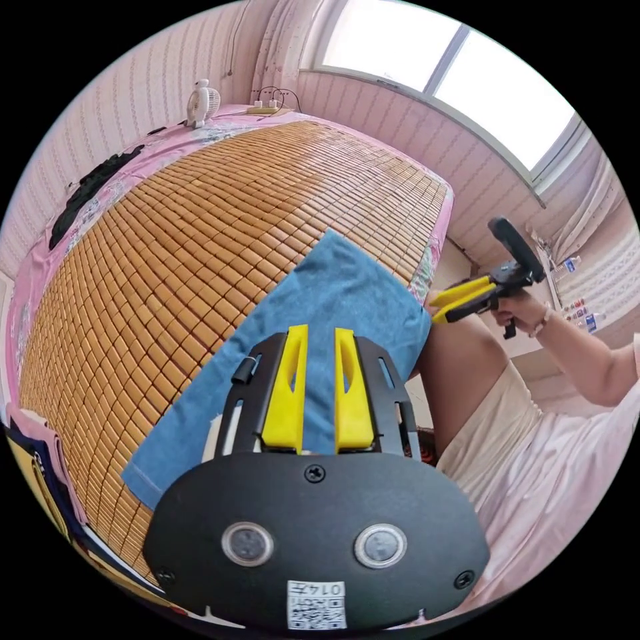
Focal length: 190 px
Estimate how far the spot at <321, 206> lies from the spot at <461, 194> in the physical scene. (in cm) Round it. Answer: Estimated: 167 centimeters.
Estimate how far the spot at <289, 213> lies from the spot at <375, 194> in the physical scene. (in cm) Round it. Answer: Estimated: 32 centimeters.
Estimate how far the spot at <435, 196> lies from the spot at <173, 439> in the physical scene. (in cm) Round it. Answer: Estimated: 115 centimeters.
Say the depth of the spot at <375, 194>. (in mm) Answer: 515 millimeters or so.
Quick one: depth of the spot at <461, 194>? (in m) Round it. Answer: Maybe 1.14 meters.
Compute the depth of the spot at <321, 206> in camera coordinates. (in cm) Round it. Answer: Around 43 centimeters.
